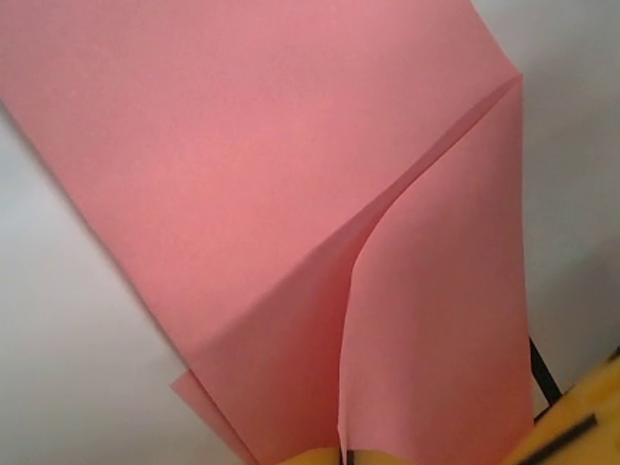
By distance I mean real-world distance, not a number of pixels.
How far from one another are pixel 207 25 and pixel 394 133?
0.134ft

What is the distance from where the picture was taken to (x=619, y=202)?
132 mm

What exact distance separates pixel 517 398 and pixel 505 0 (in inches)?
3.62

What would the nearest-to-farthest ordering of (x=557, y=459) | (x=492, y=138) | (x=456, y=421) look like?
(x=557, y=459) < (x=456, y=421) < (x=492, y=138)

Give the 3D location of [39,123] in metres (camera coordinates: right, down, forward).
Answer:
(-0.043, -0.017, 0.094)

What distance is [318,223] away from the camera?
0.346ft

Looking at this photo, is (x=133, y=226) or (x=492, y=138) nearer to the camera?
(x=133, y=226)

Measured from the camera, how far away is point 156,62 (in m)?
0.103

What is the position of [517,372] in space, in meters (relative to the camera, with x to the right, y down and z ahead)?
(0.041, 0.028, 0.110)

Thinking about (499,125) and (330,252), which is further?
(499,125)

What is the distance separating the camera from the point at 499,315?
0.366 ft

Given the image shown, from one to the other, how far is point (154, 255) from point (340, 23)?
61 mm

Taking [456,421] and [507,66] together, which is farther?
[507,66]

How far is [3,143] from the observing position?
9.2 centimetres

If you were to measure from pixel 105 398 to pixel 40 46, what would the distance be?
58mm

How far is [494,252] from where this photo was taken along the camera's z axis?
115mm

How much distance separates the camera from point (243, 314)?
97 millimetres

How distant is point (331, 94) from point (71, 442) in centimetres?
7.6

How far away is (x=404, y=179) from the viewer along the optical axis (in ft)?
0.373

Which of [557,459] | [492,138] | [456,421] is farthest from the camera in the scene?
[492,138]

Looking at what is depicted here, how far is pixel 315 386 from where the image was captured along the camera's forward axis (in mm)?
97

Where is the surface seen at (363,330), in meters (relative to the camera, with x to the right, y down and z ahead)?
(0.010, 0.018, 0.101)
